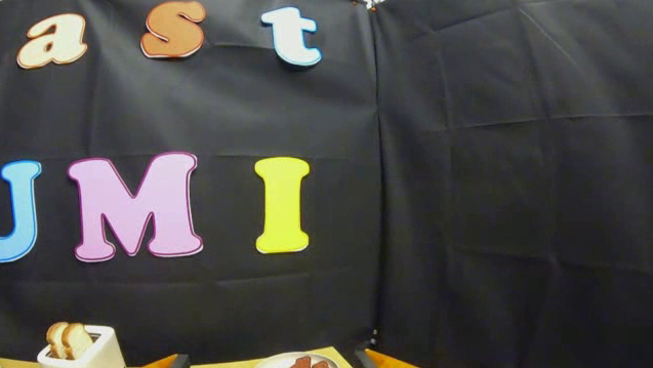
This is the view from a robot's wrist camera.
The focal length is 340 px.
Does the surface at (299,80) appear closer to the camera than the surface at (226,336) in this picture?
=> nope
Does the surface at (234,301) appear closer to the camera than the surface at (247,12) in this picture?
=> yep
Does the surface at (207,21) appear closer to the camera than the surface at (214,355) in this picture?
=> nope
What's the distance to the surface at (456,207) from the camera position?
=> 91.7 cm
